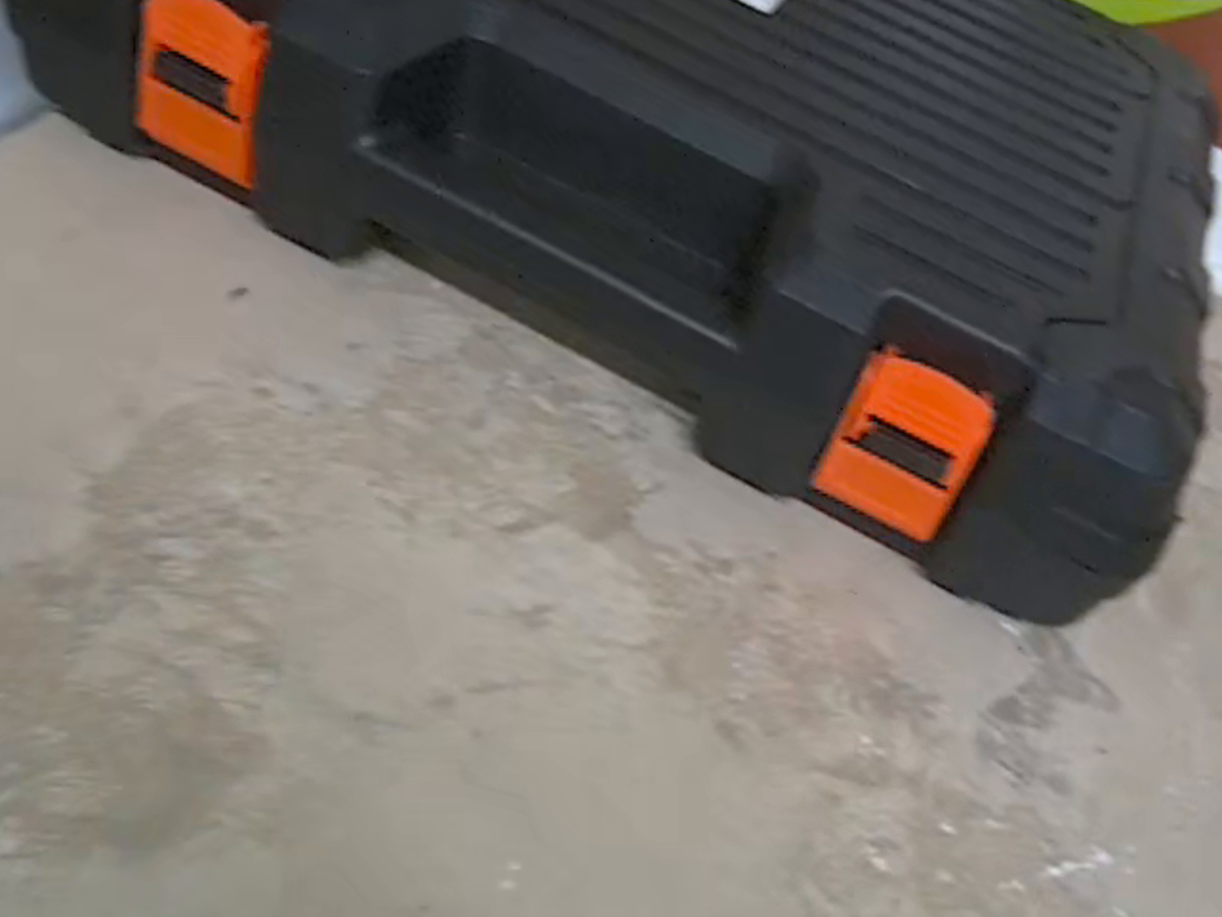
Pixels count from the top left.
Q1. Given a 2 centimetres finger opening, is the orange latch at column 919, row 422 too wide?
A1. Yes

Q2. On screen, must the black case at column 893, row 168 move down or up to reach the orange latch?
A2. Down

